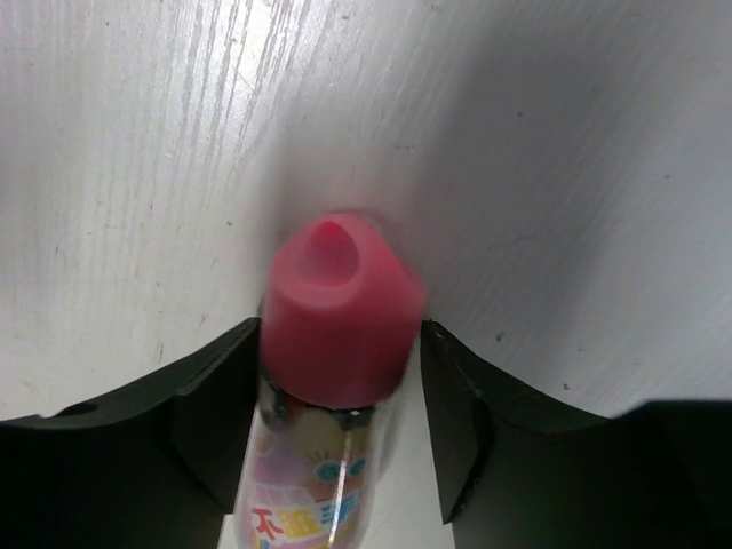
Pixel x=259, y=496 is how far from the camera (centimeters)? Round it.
Pixel x=259, y=496 has a depth from the camera of 14 centimeters.
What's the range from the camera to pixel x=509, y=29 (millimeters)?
Pixel x=509, y=29 appears at a camera distance of 106 millimeters.
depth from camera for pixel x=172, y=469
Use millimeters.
Looking through the camera, pixel x=172, y=469 is about 78 millimeters away.
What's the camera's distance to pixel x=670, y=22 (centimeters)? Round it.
Seen from the camera, pixel x=670, y=22 lies at a depth of 10 centimeters.
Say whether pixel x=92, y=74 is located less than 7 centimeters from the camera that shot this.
no
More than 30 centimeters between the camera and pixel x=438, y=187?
no
